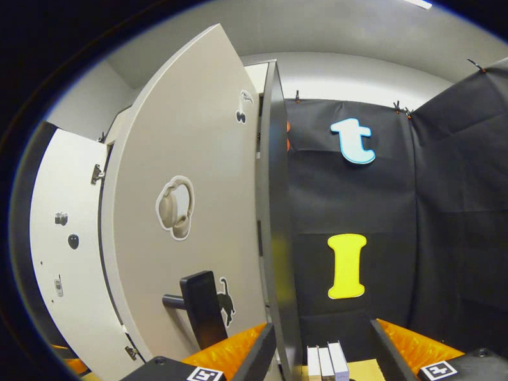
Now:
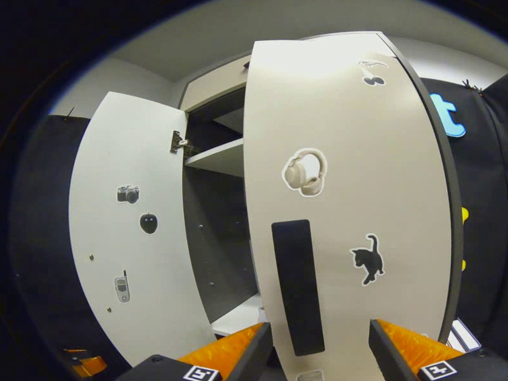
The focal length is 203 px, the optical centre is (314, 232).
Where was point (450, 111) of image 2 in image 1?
[364, 136]
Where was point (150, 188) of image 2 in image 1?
[75, 214]
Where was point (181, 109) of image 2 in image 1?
[104, 143]
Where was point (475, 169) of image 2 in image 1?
[378, 195]
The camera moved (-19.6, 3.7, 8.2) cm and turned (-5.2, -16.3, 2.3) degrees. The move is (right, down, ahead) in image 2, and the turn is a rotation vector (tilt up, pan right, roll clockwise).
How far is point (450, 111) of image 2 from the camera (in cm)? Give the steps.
Same point in image 1: (364, 136)
Lens distortion: too large to triangulate
Estimated depth ≈ 60.7 cm
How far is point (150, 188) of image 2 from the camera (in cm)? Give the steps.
Same point in image 1: (75, 214)
Lens distortion: too large to triangulate
Estimated depth ≈ 27.3 cm
